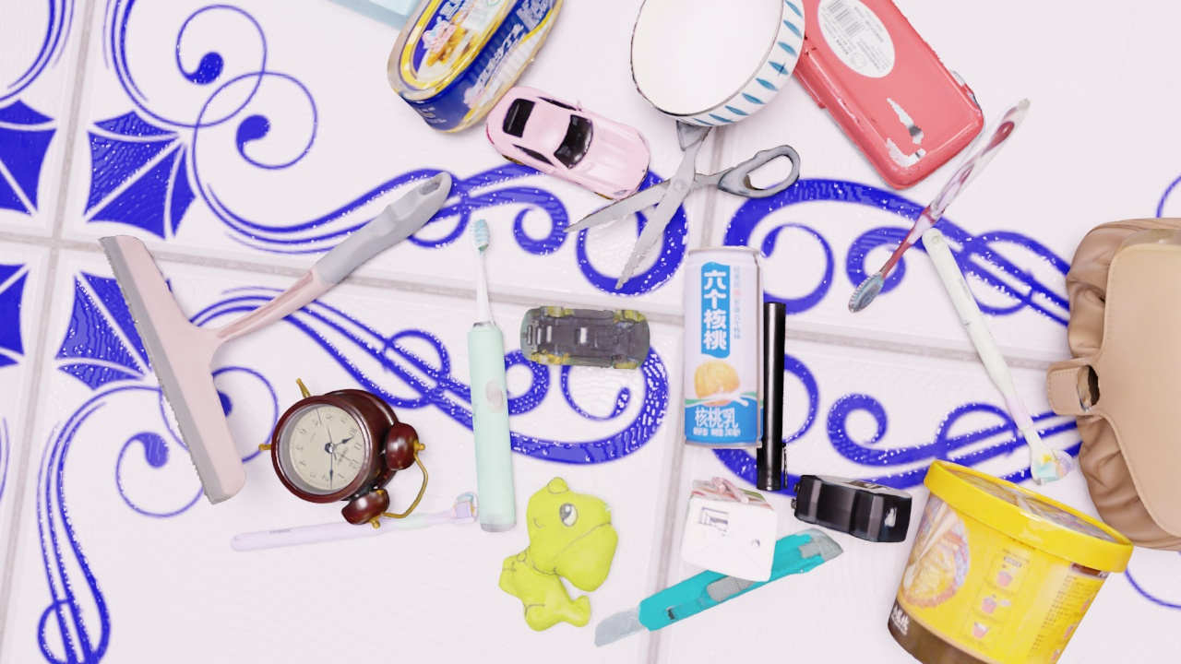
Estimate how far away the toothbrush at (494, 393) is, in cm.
60.9
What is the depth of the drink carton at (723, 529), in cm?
54.2
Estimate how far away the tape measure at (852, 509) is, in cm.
55.9
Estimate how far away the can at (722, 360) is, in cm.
57.9
